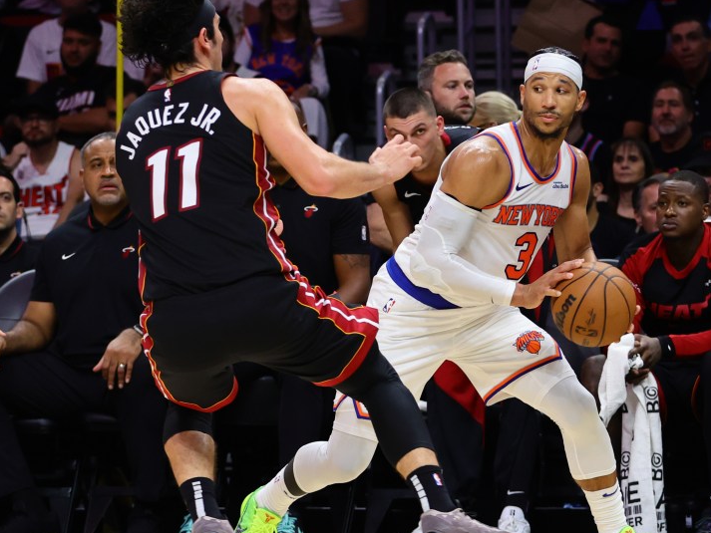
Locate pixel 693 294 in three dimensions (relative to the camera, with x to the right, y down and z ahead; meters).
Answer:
(1.56, 0.13, 12.52)

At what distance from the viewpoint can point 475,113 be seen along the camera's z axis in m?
13.3

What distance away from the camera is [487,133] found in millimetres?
9837

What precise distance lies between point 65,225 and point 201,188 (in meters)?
6.07

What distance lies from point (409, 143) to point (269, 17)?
1117 centimetres

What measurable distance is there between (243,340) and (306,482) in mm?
2017

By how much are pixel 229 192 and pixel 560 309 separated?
6.54 feet

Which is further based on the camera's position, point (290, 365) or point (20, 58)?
point (20, 58)

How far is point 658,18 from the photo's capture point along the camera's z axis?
1859 cm

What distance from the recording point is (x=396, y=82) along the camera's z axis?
20018mm

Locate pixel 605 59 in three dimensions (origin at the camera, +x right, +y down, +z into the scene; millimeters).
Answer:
(1653, -1371, 17910)

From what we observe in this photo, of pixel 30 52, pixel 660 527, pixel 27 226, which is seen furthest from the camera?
pixel 30 52

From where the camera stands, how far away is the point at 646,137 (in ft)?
56.5

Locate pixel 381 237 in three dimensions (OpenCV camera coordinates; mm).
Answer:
(136, -152, 14259)

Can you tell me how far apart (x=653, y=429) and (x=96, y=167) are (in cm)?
343

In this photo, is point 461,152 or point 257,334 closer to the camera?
point 257,334

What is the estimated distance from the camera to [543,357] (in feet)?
31.6

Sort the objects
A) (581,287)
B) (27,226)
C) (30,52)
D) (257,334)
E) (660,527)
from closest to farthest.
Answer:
(257,334) → (581,287) → (660,527) → (27,226) → (30,52)

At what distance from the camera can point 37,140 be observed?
17879mm

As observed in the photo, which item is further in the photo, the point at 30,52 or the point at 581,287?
the point at 30,52

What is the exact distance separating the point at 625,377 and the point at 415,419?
3.89m

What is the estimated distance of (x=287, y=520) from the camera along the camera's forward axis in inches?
473

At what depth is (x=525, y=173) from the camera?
9623mm
